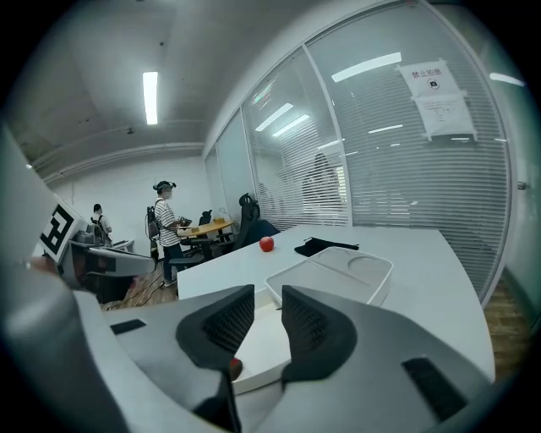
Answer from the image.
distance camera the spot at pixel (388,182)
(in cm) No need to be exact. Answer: 57 cm.
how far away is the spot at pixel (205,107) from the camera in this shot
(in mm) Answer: 1987 mm.
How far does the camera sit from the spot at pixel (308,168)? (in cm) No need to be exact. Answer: 95 cm.
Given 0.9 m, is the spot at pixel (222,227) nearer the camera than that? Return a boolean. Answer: False
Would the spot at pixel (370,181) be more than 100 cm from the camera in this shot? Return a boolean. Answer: False
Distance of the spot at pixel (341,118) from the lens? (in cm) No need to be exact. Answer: 65 cm.
